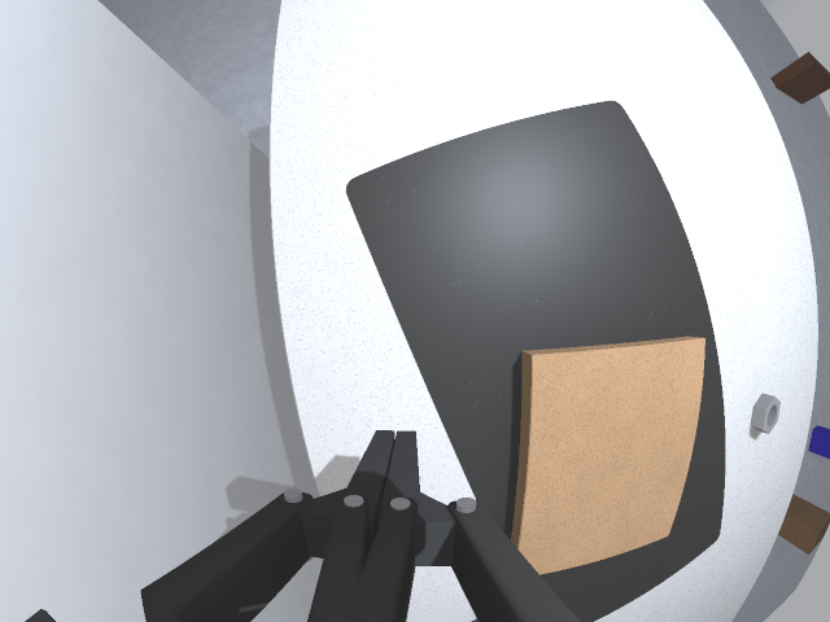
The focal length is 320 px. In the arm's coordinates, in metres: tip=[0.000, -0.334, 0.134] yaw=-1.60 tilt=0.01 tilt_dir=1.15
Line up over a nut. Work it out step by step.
Nut: pixel (763, 411)
Where the gripper would land: (409, 389)
Offset right in the picture ~ 0.372 m
Offset up in the picture ~ -0.051 m
Picture right, in the arm's axes = (cos(yaw), sin(yaw)) = (cos(-1.60), sin(-1.60)) = (-0.029, -1.000)
Picture up, in the arm's axes = (-sin(yaw), cos(yaw)) = (1.000, -0.029)
Move = offset right * picture right + offset up * picture up = 0.372 * (-0.029, -1.000) + (-0.051) * (1.000, -0.029) = (-0.062, -0.371) m
Target = tip + move = (0.000, -0.334) + (-0.062, -0.371) = (-0.062, -0.705) m
Distance to move = sqrt((-0.062)**2 + (-0.371)**2) = 0.376 m
Lined up already (within 0.02 m)? 0.376 >= 0.02, so no
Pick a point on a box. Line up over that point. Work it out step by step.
Box: pixel (603, 447)
Where the gripper would land: (409, 389)
Offset right in the picture ~ 0.138 m
Offset up in the picture ~ -0.043 m
Picture right, in the arm's axes = (cos(yaw), sin(yaw)) = (cos(-1.60), sin(-1.60)) = (-0.029, -1.000)
Picture up, in the arm's axes = (-sin(yaw), cos(yaw)) = (1.000, -0.029)
Move = offset right * picture right + offset up * picture up = 0.138 * (-0.029, -1.000) + (-0.043) * (1.000, -0.029) = (-0.047, -0.137) m
Target = tip + move = (0.000, -0.334) + (-0.047, -0.137) = (-0.047, -0.471) m
Distance to move = sqrt((-0.047)**2 + (-0.137)**2) = 0.145 m
Lined up already (within 0.02 m)? 0.145 >= 0.02, so no
